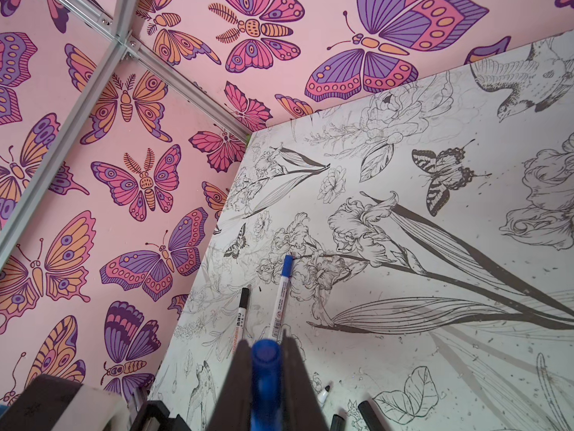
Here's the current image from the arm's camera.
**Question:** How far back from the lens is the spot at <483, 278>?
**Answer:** approx. 0.270 metres

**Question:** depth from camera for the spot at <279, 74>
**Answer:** approx. 0.533 metres

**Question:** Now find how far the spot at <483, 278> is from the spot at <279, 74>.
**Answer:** approx. 0.468 metres

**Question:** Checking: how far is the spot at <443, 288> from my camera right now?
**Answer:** approx. 0.289 metres

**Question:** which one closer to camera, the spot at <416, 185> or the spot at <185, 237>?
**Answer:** the spot at <416, 185>

